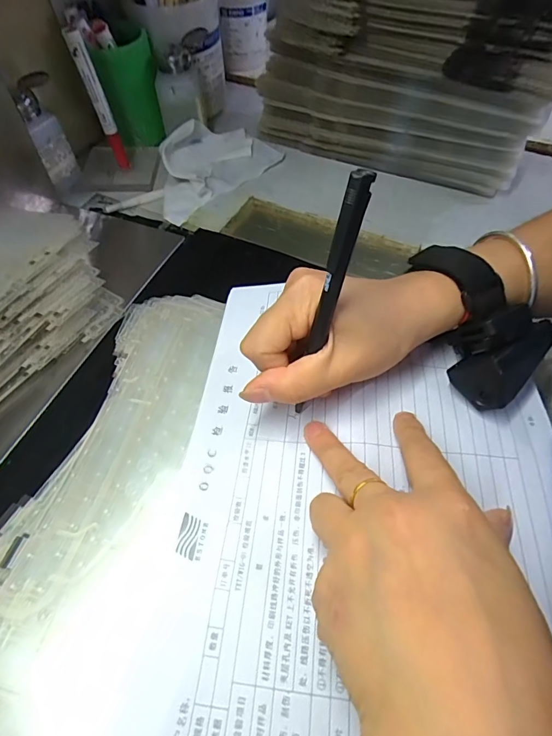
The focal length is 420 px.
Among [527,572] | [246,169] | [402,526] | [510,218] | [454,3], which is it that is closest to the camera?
[402,526]

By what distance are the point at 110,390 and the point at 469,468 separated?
25.1 cm

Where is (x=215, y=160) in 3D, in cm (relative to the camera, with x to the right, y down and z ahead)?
(-7.9, -27.2, 54.5)

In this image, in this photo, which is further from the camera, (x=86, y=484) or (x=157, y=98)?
(x=157, y=98)

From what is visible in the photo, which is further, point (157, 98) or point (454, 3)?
point (157, 98)

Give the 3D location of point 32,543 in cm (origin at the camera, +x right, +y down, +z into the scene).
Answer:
(-14.7, 10.6, 25.0)

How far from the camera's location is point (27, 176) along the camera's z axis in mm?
463

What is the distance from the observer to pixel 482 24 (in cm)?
37.3

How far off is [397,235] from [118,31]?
41.9cm

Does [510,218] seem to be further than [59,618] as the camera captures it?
Yes

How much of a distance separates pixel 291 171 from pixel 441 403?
403mm

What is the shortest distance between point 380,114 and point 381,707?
1.776 feet

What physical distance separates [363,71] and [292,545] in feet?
1.640

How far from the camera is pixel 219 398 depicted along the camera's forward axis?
10.59 inches

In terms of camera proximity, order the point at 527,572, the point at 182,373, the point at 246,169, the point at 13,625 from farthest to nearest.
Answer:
the point at 246,169
the point at 182,373
the point at 13,625
the point at 527,572

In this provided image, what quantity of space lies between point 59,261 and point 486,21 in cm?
43.1

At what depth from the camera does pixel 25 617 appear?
0.228 meters

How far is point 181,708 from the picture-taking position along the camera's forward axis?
167 millimetres

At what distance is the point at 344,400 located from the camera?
25.0 centimetres

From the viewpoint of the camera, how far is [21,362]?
34.9 centimetres

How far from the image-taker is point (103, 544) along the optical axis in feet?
0.820

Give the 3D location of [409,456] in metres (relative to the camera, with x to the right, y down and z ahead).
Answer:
(0.063, 0.042, 0.197)

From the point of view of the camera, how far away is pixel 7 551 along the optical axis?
24.9 centimetres
